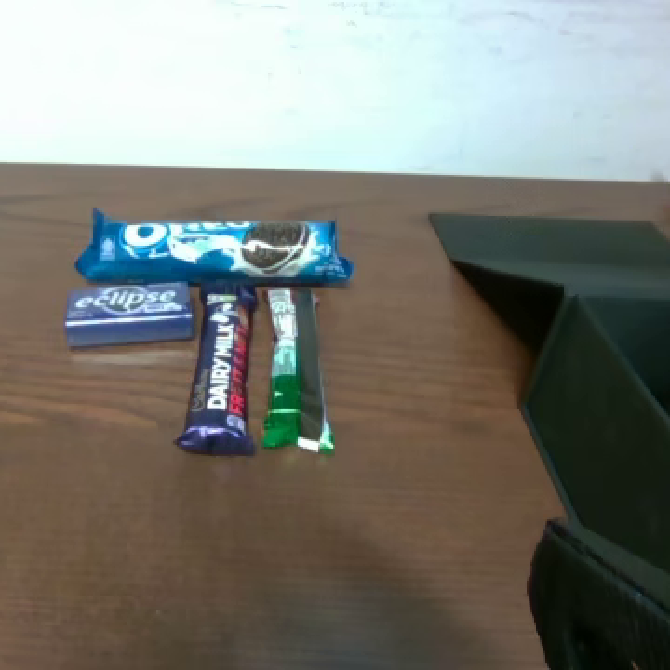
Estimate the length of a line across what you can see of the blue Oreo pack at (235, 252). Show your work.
Physical size: about 17.6 cm
Endpoints: (89, 246), (343, 258)
Apparent size = sqrt((343 - 89)^2 + (258 - 246)^2) = 254 px
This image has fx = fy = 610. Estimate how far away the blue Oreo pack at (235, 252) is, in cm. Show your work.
Depth = focal length * physical size / apparent size = 610 * 17.6 / 254 = 42.3 cm
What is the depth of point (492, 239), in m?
0.51
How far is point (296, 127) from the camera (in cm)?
61.3
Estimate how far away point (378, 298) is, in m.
0.44
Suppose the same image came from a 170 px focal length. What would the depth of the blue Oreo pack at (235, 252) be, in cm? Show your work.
Depth = focal length * physical size / apparent size = 170 * 17.6 / 254 = 11.8 cm
